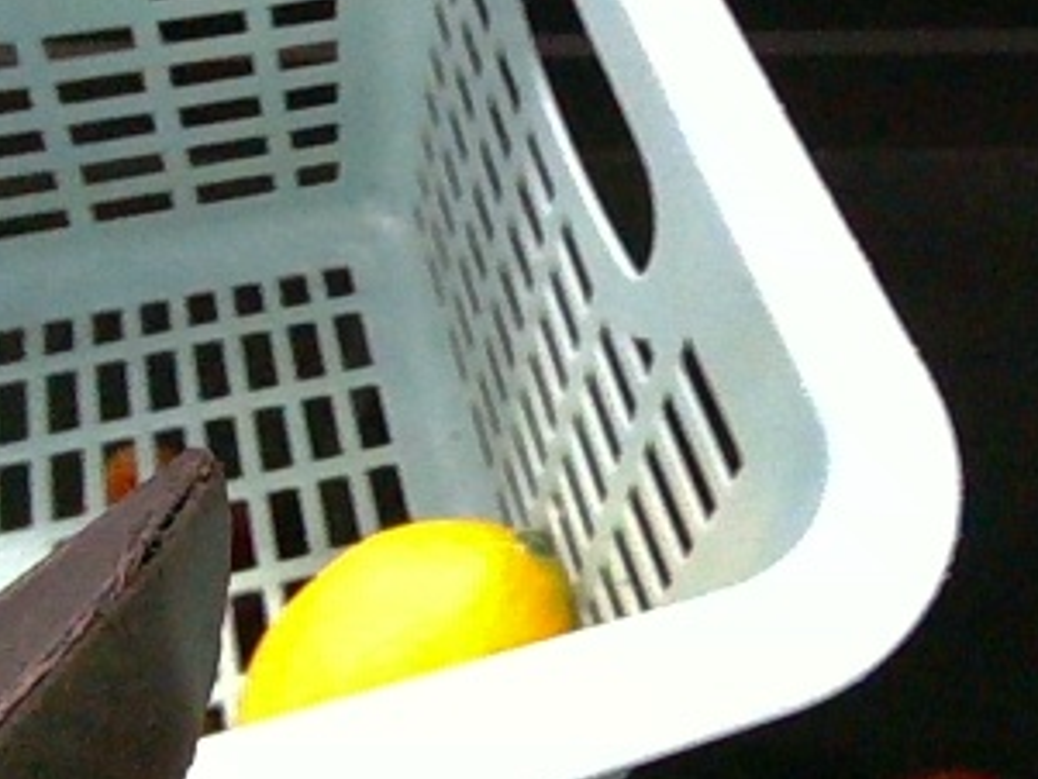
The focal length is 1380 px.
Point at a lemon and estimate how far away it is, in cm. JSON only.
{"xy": [422, 598], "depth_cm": 28.6}
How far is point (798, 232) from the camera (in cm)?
20.5
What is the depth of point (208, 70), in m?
0.391
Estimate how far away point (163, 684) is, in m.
0.088
